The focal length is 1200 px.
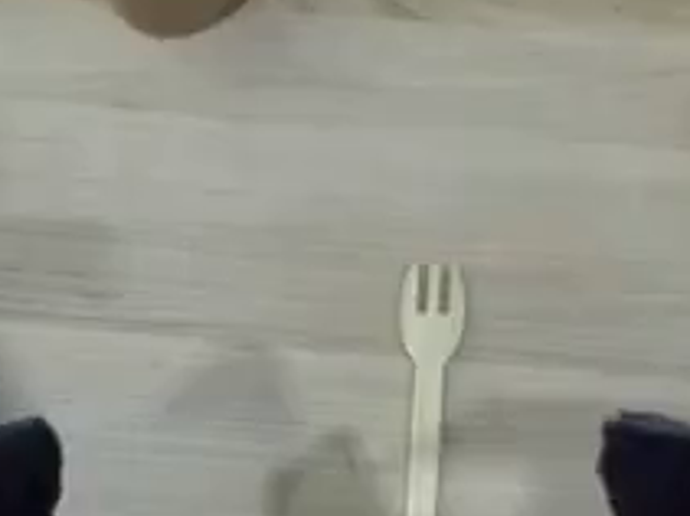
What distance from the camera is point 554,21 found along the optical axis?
496 mm

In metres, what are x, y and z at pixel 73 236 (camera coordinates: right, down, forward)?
(-0.110, -0.008, 0.484)

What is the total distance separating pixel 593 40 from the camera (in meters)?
0.49

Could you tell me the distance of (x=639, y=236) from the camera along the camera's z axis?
48.0 cm

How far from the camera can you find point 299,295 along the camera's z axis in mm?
478

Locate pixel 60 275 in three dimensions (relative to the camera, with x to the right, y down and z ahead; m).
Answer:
(-0.115, 0.008, 0.481)

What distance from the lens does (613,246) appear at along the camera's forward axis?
480mm

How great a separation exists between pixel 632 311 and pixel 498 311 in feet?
0.17

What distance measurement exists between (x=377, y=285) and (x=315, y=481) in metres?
0.08

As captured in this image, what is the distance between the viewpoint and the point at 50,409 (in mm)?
472

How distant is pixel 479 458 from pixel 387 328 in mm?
63

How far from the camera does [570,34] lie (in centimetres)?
49.5

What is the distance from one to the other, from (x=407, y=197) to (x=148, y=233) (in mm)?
105

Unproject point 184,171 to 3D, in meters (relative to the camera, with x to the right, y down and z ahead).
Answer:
(-0.065, -0.034, 0.488)

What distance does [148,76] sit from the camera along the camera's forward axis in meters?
0.49

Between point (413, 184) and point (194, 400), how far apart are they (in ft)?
0.40

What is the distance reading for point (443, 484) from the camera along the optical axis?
1.526ft

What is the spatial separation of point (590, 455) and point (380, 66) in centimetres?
17.7
